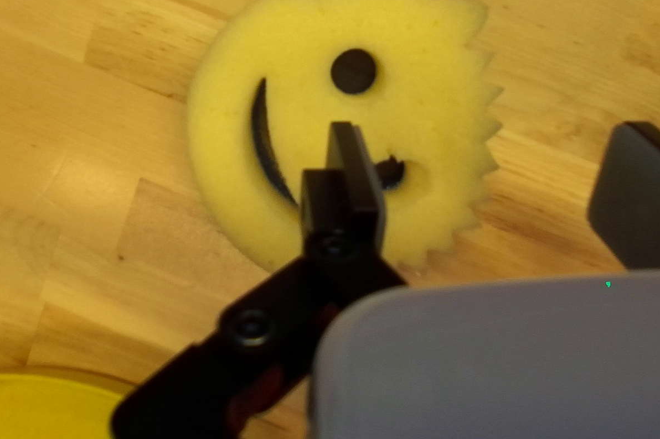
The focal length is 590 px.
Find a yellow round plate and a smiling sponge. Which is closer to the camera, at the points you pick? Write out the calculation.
Yellow round plate: pixel (43, 409), depth ≈ 27.3 cm
Smiling sponge: pixel (268, 92), depth ≈ 22.4 cm
Compare the depths: 22.4 < 27.3
Answer: smiling sponge
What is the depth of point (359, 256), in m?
0.107
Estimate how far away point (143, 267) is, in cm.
25.3
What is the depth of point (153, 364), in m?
0.262
